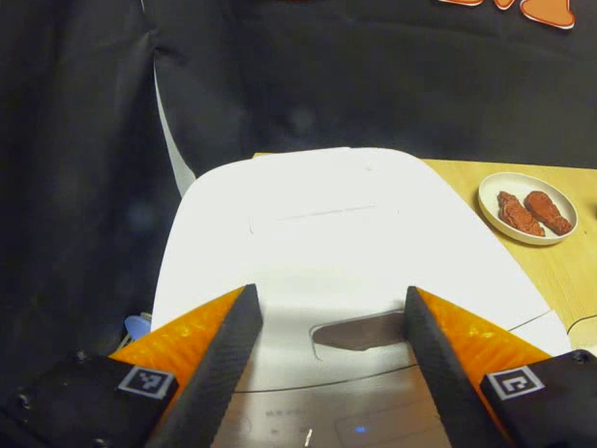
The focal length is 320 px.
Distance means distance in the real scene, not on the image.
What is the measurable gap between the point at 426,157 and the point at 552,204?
1.147 ft

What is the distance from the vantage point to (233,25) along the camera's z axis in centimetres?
57.1

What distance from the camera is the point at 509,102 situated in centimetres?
52.6

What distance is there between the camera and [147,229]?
858mm

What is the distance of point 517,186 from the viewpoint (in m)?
0.498

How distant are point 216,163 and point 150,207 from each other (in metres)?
0.261

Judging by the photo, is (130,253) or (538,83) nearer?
(538,83)

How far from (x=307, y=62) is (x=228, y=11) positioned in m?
0.246

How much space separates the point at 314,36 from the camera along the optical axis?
54.4cm

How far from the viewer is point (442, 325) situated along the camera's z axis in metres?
0.122

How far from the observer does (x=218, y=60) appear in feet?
2.176

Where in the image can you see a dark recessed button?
[362,332]

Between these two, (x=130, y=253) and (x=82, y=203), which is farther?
(x=130, y=253)

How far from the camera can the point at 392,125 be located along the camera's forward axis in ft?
2.172

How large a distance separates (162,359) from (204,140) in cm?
87.0

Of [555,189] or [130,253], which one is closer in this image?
[555,189]

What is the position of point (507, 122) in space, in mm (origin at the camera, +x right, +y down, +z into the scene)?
(489, -255, 567)

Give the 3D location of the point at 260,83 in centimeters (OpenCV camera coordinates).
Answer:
(-9.8, -37.7, 66.8)
